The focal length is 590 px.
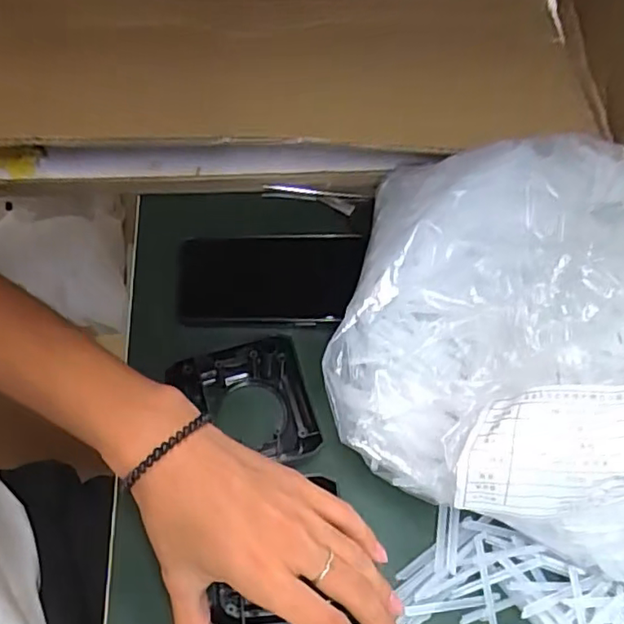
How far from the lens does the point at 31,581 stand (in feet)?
1.450

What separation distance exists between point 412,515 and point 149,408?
0.190 meters

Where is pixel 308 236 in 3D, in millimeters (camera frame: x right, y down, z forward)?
(-5, -53, 481)

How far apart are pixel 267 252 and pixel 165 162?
0.109m

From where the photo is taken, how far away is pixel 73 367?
0.334 meters

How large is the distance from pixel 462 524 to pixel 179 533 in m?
0.196

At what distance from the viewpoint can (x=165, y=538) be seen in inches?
11.47

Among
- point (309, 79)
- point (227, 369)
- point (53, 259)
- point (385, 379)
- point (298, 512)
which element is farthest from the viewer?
point (53, 259)

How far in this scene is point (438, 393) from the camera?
1.112 ft

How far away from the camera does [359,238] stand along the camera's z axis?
1.560ft

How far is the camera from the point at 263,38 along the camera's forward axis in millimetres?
531

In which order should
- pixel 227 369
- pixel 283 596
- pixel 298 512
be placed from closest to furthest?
pixel 283 596, pixel 298 512, pixel 227 369

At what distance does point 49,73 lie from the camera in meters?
0.594

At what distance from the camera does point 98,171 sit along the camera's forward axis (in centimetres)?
48.8

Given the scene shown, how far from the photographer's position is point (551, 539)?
0.352 m

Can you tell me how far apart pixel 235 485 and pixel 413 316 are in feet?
0.493

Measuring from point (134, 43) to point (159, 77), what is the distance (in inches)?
1.35

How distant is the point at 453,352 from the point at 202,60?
35.4 cm

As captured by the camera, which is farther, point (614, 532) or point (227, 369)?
point (227, 369)

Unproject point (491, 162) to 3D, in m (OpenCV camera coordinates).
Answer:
(0.105, -0.083, 0.390)

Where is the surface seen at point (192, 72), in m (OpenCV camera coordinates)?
(-0.108, -0.202, 0.567)

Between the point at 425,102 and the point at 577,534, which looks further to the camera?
the point at 425,102

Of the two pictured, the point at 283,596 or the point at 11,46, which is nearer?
the point at 283,596
